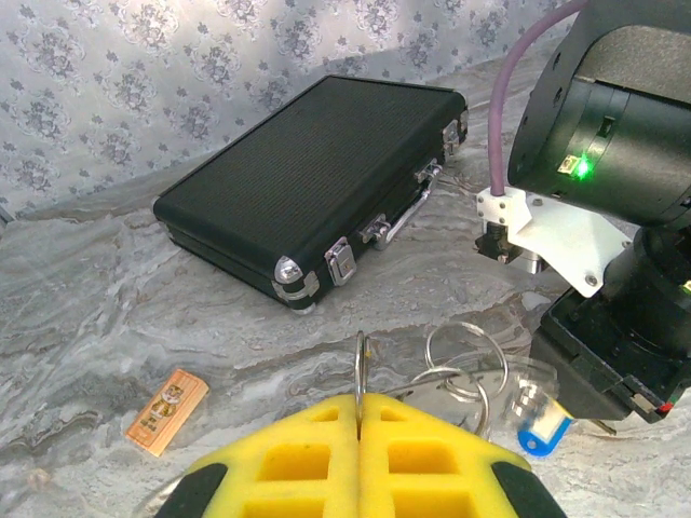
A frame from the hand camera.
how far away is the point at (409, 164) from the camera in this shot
roughly 40.4 centimetres
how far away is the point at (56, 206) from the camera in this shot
roughly 57.4 centimetres
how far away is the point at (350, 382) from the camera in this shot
roughly 32.2 centimetres
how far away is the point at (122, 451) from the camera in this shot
roughly 31.6 centimetres
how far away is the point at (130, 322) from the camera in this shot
roughly 40.5 centimetres
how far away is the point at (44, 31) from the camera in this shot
roughly 48.2 centimetres
